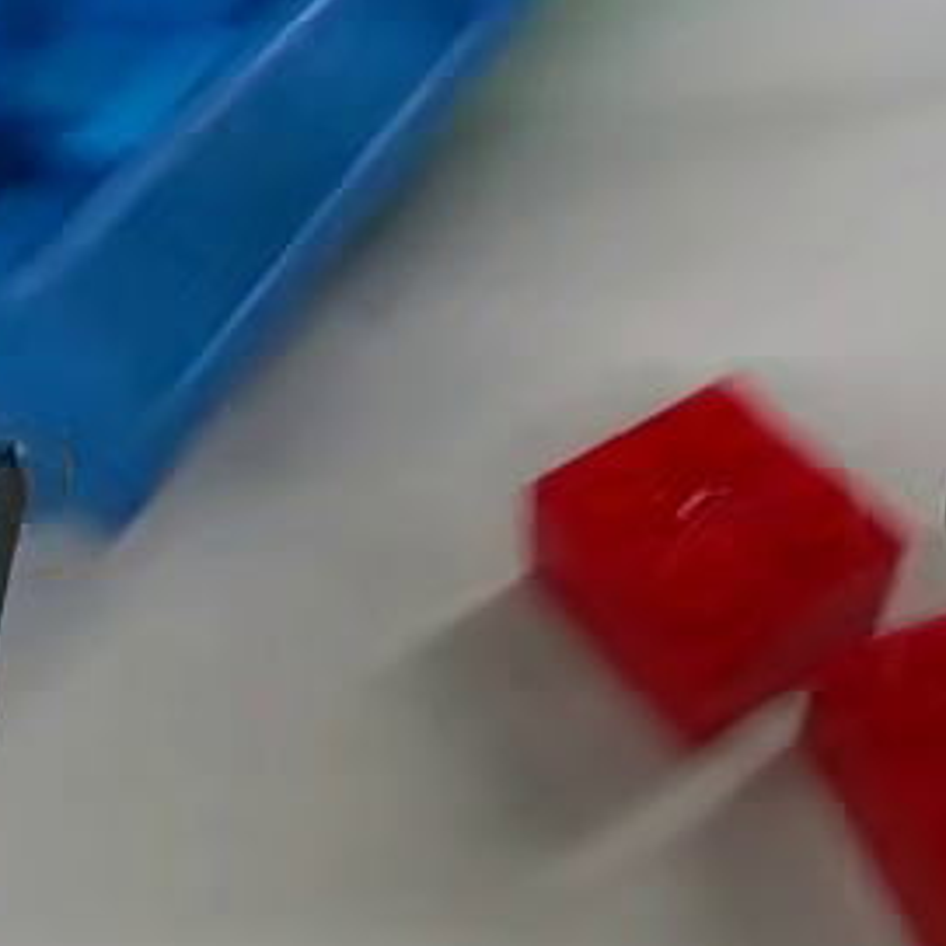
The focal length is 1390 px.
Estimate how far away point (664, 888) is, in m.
0.155
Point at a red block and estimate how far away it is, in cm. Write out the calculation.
Pixel: (713, 553)
Edges: (596, 645), (821, 461)
Apparent size = sqrt((821 - 596)^2 + (645 - 461)^2) = 291 px
Physical size ≈ 3.5 cm
Distance = focal length * physical size / apparent size = 1390 * 3.5 / 291 = 16.7 cm
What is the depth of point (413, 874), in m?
0.159
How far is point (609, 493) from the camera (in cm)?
16.3
